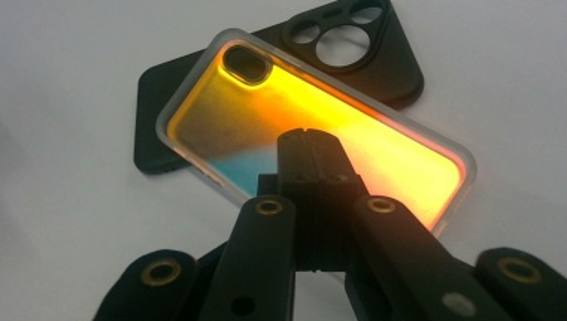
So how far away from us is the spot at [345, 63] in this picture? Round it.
18 centimetres or so.

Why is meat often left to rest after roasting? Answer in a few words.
So it keeps its juices

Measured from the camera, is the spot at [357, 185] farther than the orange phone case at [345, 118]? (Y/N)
N

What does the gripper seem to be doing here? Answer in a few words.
Reaching for phone cases

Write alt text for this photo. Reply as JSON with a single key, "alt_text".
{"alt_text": "A black gripper over two overlapping phone cases, one dark and one with a bright yellow-orange sheen, on a pale surface."}

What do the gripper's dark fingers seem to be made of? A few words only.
Black plastic or coated metal

